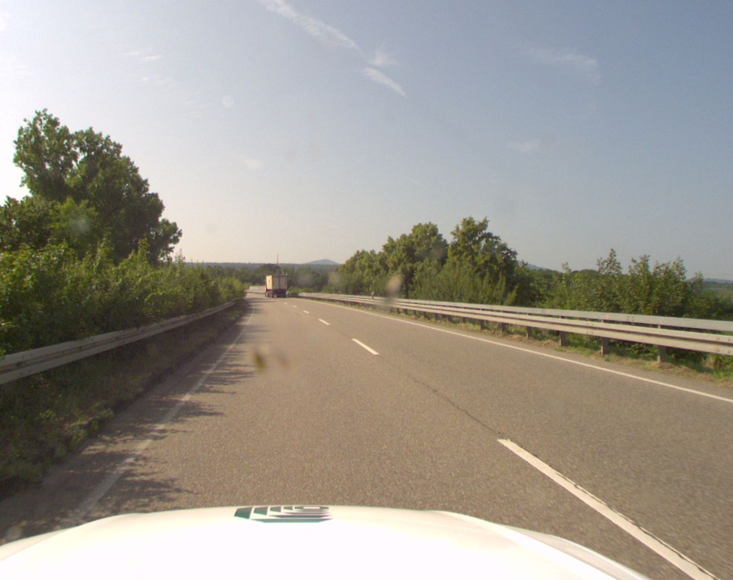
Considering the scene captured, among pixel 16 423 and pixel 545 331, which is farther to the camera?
pixel 545 331

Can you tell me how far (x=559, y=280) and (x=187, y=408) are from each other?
17274 mm

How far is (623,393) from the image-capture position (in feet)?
28.6

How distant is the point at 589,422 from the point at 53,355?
6660 millimetres

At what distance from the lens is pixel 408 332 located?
19.8 metres

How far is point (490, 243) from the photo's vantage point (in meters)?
48.5

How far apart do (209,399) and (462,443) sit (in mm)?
3801

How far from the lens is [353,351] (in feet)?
46.1

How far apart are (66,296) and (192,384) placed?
249cm

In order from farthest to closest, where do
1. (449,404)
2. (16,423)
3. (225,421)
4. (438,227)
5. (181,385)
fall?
(438,227) → (181,385) → (449,404) → (225,421) → (16,423)

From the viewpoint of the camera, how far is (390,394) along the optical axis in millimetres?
8318

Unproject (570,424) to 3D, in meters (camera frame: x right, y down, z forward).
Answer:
(2.12, 1.43, 6.68)

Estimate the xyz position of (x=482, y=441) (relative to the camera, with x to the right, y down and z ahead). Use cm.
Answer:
(108, 146, 592)

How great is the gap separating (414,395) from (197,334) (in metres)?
10.3

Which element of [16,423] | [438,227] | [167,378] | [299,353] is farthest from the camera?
[438,227]

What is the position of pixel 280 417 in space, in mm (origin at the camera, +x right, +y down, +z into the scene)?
(-1067, 1503, 6841)

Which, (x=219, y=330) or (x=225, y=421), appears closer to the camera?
(x=225, y=421)

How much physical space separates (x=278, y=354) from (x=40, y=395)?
23.5 feet

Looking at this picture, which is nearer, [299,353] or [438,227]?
[299,353]

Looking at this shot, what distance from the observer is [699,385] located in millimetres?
9413

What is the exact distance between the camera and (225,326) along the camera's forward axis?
22.5 meters

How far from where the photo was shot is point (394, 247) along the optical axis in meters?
78.4

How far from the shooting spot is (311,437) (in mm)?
5971
